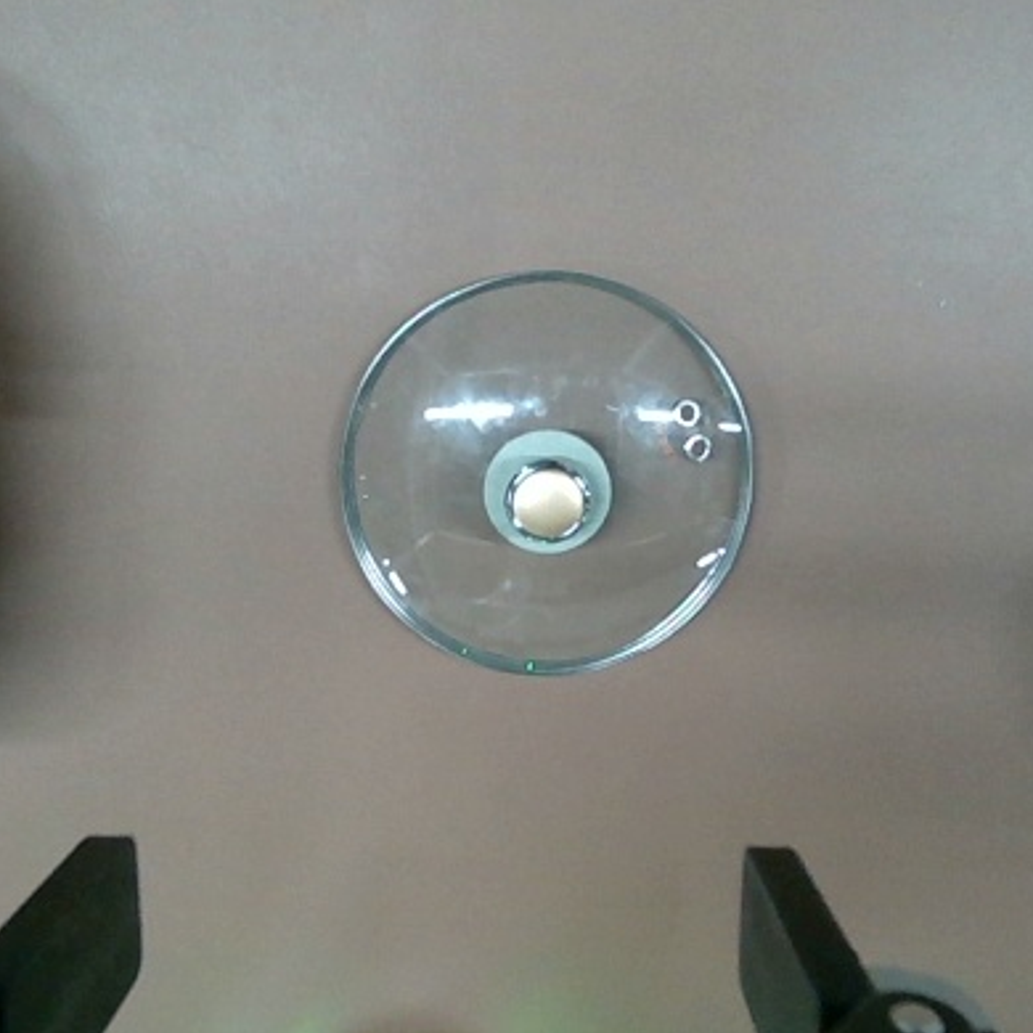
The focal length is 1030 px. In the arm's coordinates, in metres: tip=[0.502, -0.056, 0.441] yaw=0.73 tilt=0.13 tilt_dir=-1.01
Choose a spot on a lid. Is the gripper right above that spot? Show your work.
Lid: at (546, 464)
Spot straight below the gripper: (503, 468)
Error right in the picture ≈ 0.023 m
Error up in the picture ≈ 0.003 m
Picture right, in the arm's axes = (cos(yaw), sin(yaw)) = (cos(0.73), sin(0.73)) = (0.745, 0.667)
Picture up, in the arm's axes = (-sin(yaw), cos(yaw)) = (-0.667, 0.745)
Move = error right × picture right + error up × picture up = 0.023 × (0.745, 0.667) + 0.003 × (-0.667, 0.745) = (0.015, 0.018) m
Target = tip + move = (0.502, -0.056) + (0.015, 0.018) = (0.517, -0.038) m
Length of the move = √(0.015² + 0.018²) = 0.023 m
Lined up (within 0.02 m)? 0.023 ≥ 0.02, so no
